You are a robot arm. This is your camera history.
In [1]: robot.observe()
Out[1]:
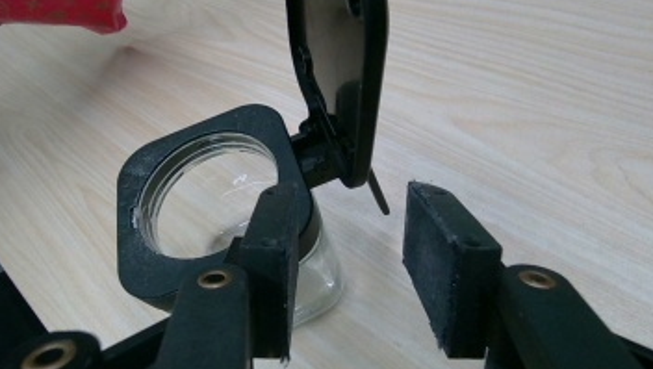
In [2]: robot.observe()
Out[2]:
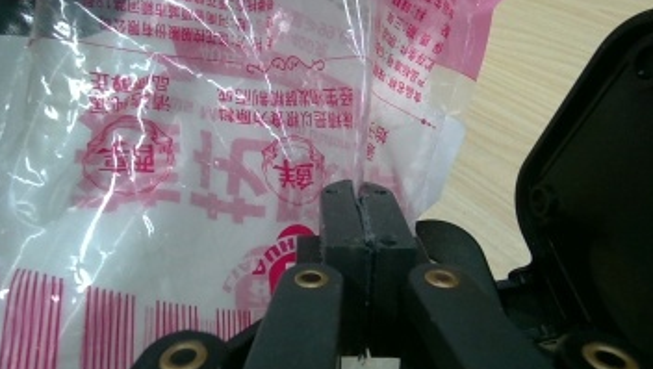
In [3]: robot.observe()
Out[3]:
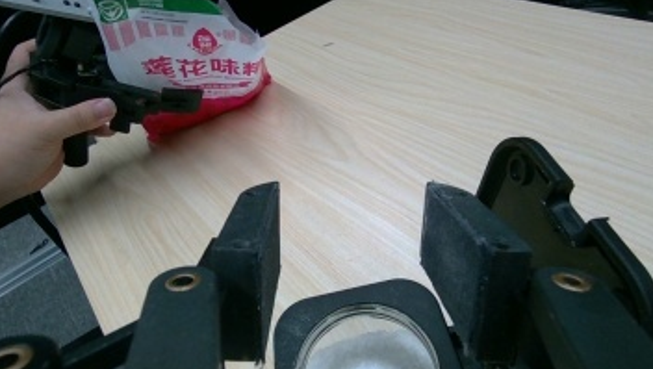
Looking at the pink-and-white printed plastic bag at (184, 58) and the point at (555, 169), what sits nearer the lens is the point at (555, 169).
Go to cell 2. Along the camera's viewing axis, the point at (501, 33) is 33 cm out.
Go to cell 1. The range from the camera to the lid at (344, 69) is 11 cm.
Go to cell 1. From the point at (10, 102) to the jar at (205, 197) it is 25 cm.
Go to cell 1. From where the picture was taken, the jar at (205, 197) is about 26 cm away.
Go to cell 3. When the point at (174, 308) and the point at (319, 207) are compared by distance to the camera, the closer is the point at (174, 308).
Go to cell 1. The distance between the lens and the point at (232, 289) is 7 cm.
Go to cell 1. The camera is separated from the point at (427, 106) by 26 cm.
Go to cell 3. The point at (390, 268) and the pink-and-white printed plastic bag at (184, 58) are 26 cm apart.
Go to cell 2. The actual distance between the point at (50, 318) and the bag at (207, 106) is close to 8 cm.
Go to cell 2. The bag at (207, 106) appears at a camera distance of 14 cm.
